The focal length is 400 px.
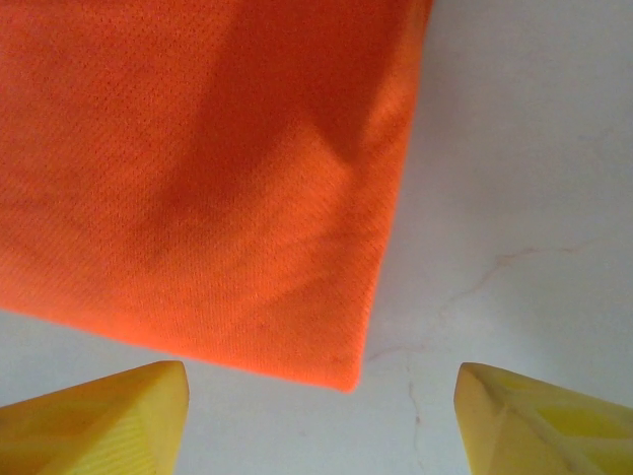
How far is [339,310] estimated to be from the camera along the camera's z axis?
0.402 feet

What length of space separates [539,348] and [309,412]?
0.095m

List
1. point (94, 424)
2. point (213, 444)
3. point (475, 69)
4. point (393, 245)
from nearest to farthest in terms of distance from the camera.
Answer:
point (94, 424)
point (475, 69)
point (393, 245)
point (213, 444)

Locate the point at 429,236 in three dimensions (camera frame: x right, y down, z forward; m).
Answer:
(0.038, 0.000, 0.135)

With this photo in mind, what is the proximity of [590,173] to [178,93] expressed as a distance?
0.122 m

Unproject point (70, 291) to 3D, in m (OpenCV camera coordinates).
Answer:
(-0.082, 0.018, 0.132)

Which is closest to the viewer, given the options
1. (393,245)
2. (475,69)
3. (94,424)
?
(94,424)

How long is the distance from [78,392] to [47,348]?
0.150m

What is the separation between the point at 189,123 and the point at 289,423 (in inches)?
5.29

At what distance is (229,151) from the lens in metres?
0.110

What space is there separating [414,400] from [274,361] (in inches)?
2.50

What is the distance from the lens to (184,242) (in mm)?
117

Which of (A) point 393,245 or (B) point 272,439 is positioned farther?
(B) point 272,439

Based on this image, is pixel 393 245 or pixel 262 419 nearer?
pixel 393 245

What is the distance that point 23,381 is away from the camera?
0.676ft

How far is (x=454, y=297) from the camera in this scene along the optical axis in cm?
14.0

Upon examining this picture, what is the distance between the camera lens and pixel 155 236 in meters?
0.119

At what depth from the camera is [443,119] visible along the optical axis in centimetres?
12.2

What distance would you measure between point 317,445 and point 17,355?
0.157 m

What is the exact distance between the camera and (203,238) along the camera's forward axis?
0.116m

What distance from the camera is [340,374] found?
132mm

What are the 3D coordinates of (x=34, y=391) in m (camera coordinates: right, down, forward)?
(-0.148, 0.081, 0.207)
